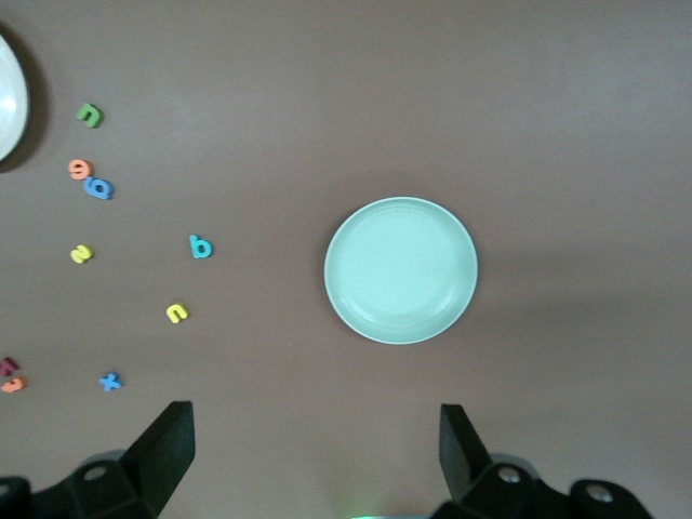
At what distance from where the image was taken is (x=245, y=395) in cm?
61.6

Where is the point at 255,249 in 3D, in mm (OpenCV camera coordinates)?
(-126, -16, 569)

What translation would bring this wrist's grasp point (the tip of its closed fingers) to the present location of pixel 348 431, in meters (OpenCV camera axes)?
(0.011, 0.196, 0.462)

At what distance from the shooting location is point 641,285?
0.568 m

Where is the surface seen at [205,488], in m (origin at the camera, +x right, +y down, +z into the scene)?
(-0.225, 0.357, 0.653)

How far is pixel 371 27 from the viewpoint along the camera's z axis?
507mm

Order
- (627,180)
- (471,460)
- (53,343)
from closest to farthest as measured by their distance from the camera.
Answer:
1. (471,460)
2. (627,180)
3. (53,343)

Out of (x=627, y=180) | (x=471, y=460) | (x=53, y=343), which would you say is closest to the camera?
(x=471, y=460)

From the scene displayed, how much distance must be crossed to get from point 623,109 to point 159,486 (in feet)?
2.037

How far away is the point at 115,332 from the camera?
0.600 meters

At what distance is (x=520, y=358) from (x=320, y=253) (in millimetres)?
321

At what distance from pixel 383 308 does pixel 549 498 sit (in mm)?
475

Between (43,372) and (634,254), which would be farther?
(43,372)

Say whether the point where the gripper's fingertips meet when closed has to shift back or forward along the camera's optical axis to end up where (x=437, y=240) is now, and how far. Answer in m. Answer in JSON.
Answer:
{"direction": "forward", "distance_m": 0.390}

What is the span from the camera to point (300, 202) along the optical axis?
1.818 ft

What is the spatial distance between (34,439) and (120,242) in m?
0.354

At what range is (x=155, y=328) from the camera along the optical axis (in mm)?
597

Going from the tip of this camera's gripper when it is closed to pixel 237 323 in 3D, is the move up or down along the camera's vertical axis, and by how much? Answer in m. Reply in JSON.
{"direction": "down", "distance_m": 0.029}

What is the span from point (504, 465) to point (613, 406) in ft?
2.055

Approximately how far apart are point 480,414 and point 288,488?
318mm

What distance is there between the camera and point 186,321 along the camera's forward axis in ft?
1.948

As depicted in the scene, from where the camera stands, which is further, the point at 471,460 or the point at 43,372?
the point at 43,372

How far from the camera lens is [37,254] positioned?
0.577 meters

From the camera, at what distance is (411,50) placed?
511 mm

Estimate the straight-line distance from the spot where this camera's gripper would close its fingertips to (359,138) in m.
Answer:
0.430

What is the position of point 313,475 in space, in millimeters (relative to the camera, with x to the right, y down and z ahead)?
(-55, 331, 643)
